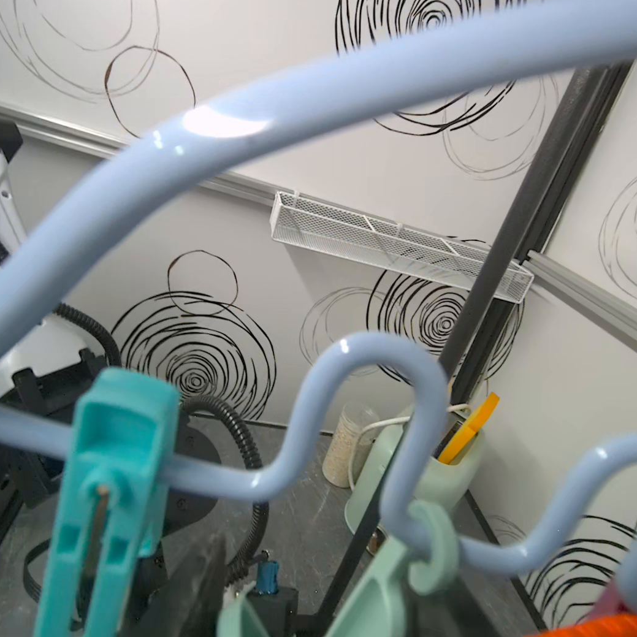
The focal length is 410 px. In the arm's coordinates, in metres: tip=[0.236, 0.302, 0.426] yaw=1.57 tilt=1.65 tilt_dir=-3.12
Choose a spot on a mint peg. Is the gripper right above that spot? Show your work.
Mint peg: pixel (362, 604)
Spot straight below the gripper: (317, 542)
Offset right in the image ≈ 0.013 m
Offset up in the image ≈ -0.007 m
Image right, in the arm's axes = (cos(yaw), sin(yaw)) = (cos(1.57), sin(1.57)) = (0.001, 1.000)
Image up, in the arm's axes = (-sin(yaw), cos(yaw)) = (-1.000, 0.001)
Move = offset right × image right + offset up × image up = 0.013 × (0.001, 1.000) + (-0.007) × (-1.000, 0.001) = (0.007, 0.013) m
Target = tip + move = (0.236, 0.302) + (0.007, 0.013) = (0.243, 0.315) m
Distance to move = √(0.007² + 0.013²) = 0.015 m
Lined up (within 0.02 m)? 0.015 < 0.02, so yes
